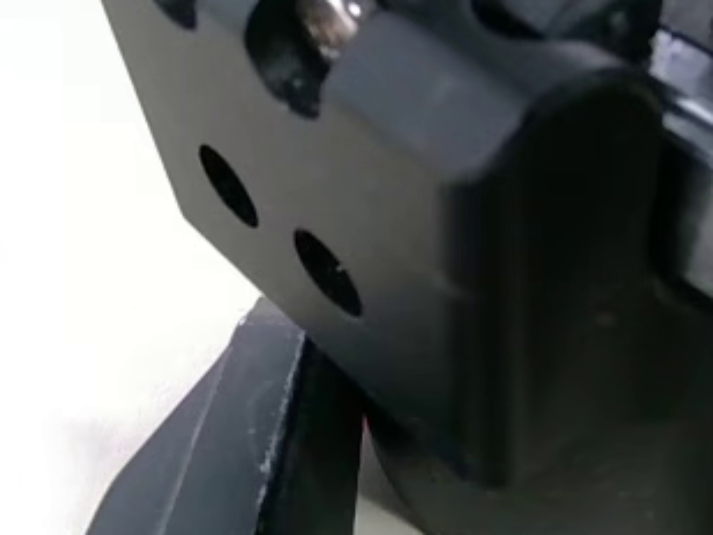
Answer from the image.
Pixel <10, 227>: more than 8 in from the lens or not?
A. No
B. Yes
A. No

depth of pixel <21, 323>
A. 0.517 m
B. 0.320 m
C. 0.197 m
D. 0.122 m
D. 0.122 m

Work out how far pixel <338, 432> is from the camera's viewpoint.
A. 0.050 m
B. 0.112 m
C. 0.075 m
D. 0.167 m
C. 0.075 m

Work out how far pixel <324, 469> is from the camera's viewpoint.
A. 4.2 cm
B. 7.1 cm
B. 7.1 cm

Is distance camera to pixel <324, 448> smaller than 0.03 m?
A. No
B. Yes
A. No

